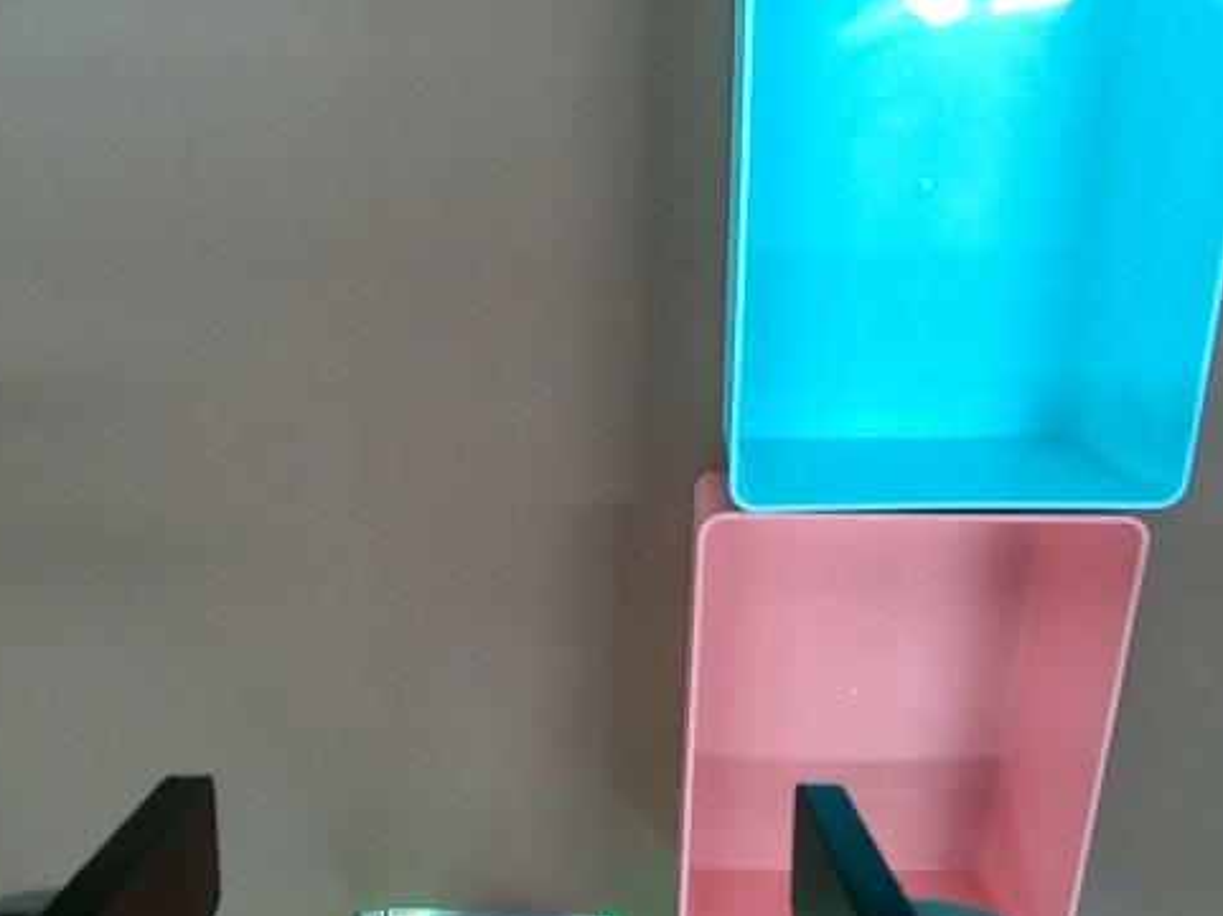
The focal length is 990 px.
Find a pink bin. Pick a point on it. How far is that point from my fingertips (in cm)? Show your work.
Where the fingertips would meet: pixel (513, 805), depth ≈ 16.4 cm
Pink bin: pixel (919, 660), depth ≈ 65.3 cm
Forward = object depth − fingertip depth = 65.3 − 16.4 = 48.9 cm
Right of the fingertips ≈ 23.8 cm
Down from the fingertips ≈ 8.2 cm
Total distance = √(forward² + right² + down²) = √(48.9² + 23.8² + 8.2²) = 55.0 cm
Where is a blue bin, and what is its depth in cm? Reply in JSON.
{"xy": [1005, 29], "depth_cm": 54.1}
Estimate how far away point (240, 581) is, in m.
0.642
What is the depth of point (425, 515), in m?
0.628
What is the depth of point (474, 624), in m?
0.650
